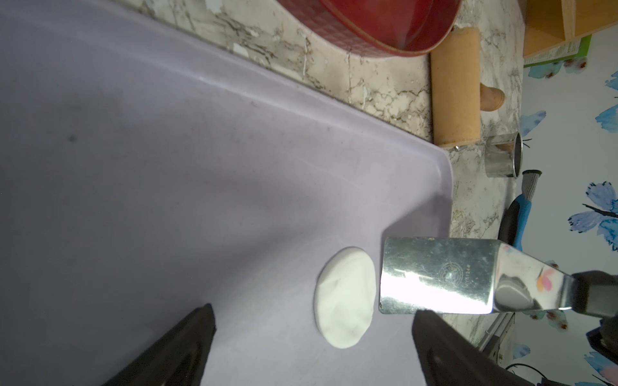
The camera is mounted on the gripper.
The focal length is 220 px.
Please report the distance between the fingertips and the dough at (344, 299). (in mm)
66

